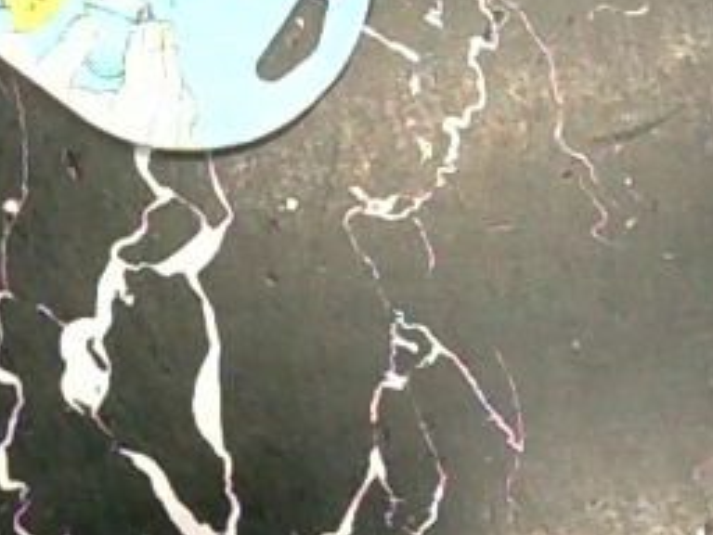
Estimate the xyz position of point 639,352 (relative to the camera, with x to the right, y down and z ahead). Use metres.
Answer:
(0.063, 0.019, 0.272)

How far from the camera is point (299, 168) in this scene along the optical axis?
27.0 centimetres

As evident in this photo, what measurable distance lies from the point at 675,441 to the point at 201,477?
0.351 ft

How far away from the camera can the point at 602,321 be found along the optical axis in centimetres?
27.2

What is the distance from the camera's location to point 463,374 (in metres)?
0.27

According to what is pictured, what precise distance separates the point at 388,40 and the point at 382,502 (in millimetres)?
102

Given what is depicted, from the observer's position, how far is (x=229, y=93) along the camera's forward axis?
0.879 ft

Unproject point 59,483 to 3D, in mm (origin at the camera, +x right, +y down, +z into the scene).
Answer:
(-66, 48, 263)

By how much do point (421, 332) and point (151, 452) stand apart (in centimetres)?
6.6

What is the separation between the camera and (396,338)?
0.27 metres

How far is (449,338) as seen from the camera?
10.62 inches

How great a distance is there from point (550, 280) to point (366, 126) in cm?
5.3

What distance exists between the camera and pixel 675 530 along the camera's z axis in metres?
0.27

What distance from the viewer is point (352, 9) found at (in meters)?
0.27

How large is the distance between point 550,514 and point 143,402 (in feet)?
0.31

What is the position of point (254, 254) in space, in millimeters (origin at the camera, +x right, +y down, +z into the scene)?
(-22, -2, 268)

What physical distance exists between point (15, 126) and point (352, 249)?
7.8cm

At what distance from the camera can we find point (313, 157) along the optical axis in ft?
0.89
